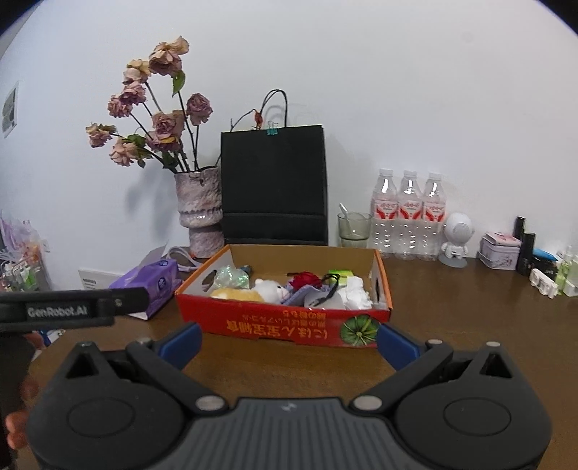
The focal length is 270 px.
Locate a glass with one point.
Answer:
(354, 226)

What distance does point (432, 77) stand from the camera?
1.634 ft

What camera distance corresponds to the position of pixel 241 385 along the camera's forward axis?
12.78 inches

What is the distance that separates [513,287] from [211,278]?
2.320ft

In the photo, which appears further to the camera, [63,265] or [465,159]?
[63,265]

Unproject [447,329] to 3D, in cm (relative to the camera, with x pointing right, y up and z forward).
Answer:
(27.0, -11.8, 39.4)

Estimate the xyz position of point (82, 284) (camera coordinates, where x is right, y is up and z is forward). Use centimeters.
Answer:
(-113.1, -12.8, 113.7)

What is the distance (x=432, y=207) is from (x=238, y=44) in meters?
0.691

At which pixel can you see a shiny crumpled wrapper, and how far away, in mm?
[231, 277], 504 mm

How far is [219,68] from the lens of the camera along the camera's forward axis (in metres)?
0.607

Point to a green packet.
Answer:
[340,272]

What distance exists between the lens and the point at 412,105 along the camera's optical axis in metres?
0.546

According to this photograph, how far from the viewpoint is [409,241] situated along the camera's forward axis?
0.650 metres

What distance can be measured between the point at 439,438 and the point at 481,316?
0.507 metres

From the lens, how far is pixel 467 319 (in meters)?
0.410

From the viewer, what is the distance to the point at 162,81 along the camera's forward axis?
2.128ft

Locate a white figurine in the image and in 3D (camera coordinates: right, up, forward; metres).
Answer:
(457, 235), at (0.423, 0.064, 0.585)

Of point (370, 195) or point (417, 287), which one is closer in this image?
point (417, 287)

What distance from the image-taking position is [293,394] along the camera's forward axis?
0.310m

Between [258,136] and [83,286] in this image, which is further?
[83,286]

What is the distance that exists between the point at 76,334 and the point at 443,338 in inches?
27.19
